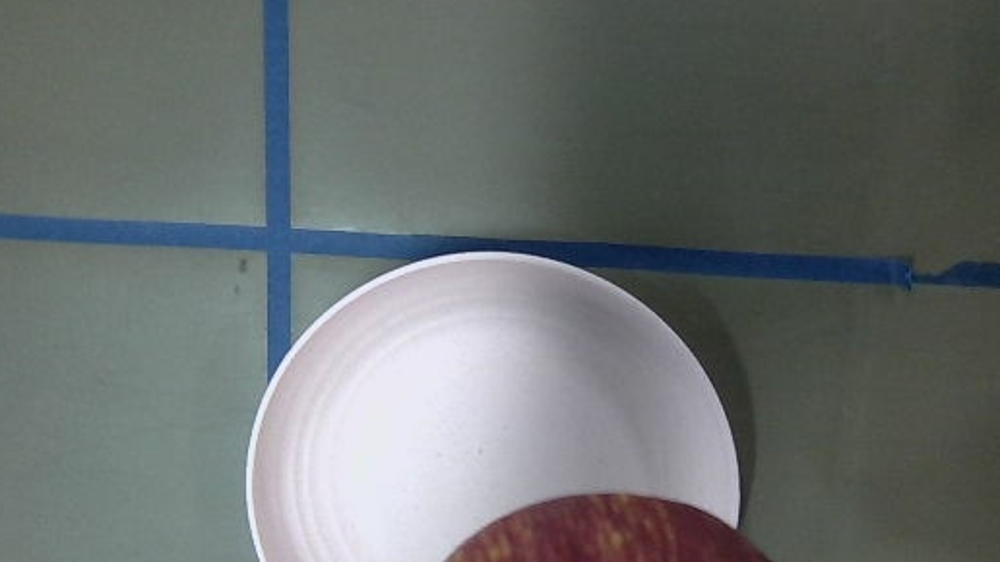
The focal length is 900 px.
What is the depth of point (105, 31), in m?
0.36
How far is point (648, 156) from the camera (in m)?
0.36
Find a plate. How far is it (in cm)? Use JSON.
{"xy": [473, 388], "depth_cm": 37.9}
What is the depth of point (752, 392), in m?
0.38
